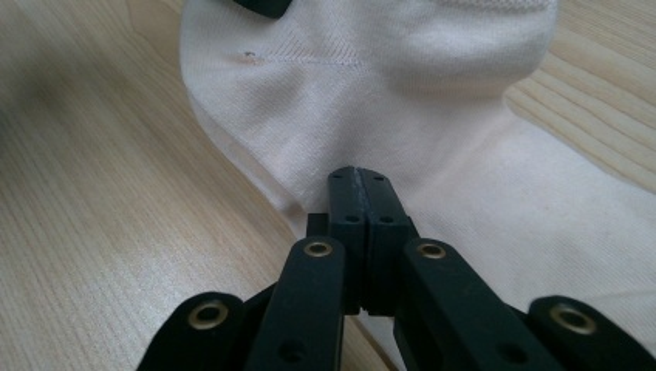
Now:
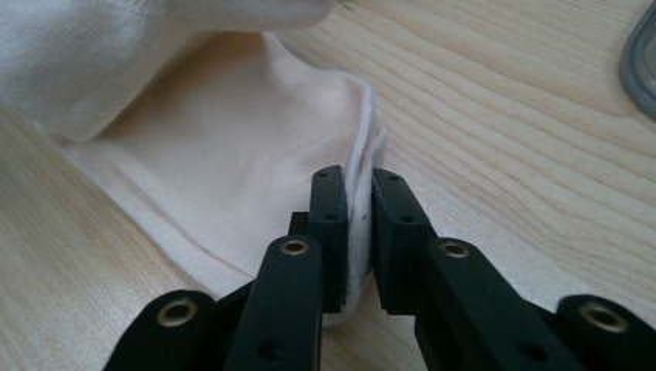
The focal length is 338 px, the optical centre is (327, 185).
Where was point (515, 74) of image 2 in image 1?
out of view
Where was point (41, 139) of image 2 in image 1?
[162, 133]
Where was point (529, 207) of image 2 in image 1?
out of view
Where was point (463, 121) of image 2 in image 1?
[612, 157]
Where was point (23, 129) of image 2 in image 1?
[145, 121]
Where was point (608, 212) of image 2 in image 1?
out of view
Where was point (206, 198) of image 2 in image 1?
hidden
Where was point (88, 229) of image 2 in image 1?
[215, 234]
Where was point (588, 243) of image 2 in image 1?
out of view
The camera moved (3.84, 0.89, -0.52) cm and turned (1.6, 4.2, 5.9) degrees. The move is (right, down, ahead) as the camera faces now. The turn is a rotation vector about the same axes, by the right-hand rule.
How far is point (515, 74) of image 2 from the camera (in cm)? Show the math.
Match in image 1: out of view, so can't triangulate
Depth: about 14.5 cm
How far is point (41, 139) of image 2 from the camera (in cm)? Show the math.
Match in image 1: (162, 133)
Lens distortion: small
Corrected for the turn = (162, 133) rotated by (-1.6, -4.2, -5.9) degrees = (127, 160)
Parallax in x = 127 - 41 = 86 px
Pixels from centre = 127 - 327 = -200 px
Depth = (focal length * move right - pixels from centre * move ahead) / parallax = (338 * 3.84 - (-200) * (-0.52)) / 86 = (1297.92 - 104) / 86 = 1193.92 / 86 = 13.9 cm
